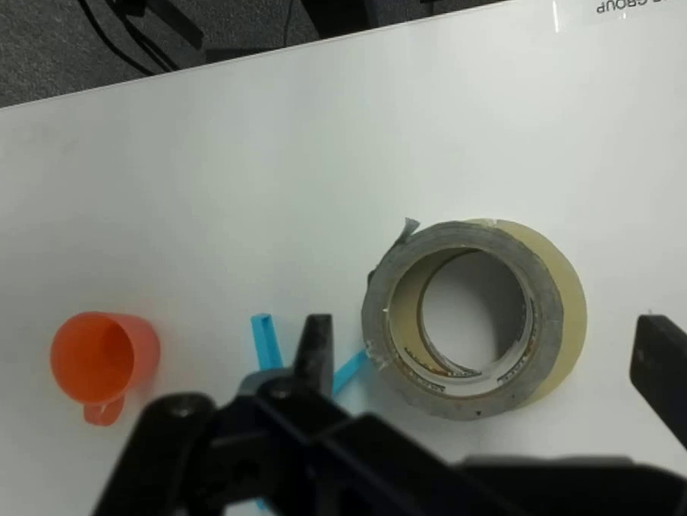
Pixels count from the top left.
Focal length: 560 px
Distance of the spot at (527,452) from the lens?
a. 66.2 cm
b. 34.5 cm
b
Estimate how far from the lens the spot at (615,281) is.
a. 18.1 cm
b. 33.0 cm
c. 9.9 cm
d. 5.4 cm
b
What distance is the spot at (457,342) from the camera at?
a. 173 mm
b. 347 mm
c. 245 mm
b
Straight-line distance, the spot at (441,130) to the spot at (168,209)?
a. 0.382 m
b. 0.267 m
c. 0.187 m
c
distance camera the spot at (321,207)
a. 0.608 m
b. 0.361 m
b
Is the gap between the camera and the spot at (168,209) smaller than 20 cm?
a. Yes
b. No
b
